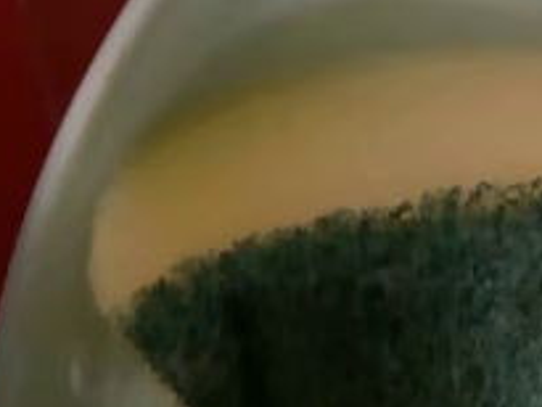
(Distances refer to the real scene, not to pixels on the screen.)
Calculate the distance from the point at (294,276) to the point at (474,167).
18 mm
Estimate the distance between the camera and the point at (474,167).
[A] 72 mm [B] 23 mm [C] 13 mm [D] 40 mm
A
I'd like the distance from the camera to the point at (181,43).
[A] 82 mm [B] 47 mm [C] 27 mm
A
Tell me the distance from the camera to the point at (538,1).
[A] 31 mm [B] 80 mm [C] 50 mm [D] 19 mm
B
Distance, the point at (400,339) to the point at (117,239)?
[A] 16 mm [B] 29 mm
B
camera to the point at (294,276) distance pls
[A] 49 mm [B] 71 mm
B
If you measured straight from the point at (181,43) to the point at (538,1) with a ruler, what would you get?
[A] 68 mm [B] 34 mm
B
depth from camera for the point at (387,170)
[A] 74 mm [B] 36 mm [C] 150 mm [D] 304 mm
A
